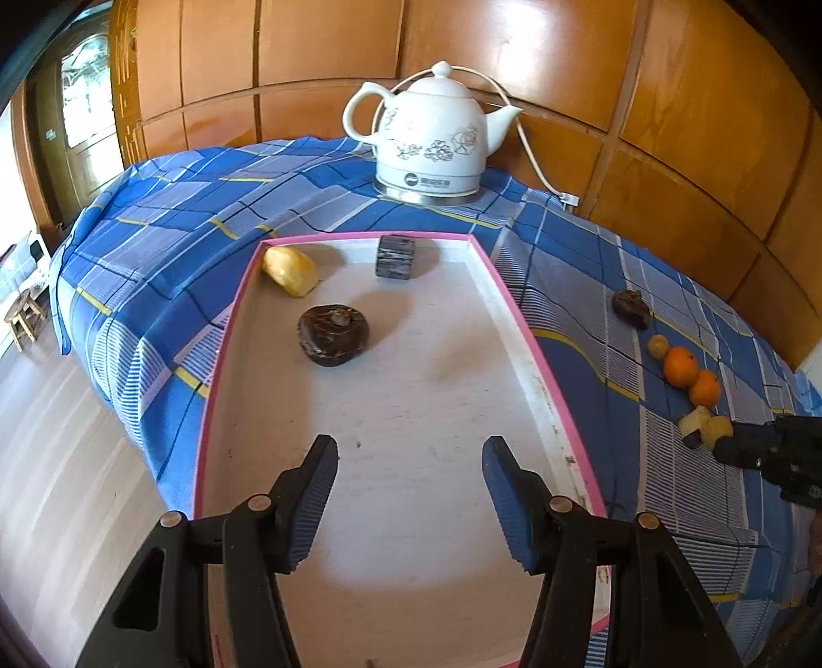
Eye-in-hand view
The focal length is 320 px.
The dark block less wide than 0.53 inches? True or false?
false
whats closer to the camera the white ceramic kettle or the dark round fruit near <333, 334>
dark round fruit
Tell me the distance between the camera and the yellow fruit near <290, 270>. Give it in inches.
8.7
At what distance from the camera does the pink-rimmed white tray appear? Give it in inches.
8.0
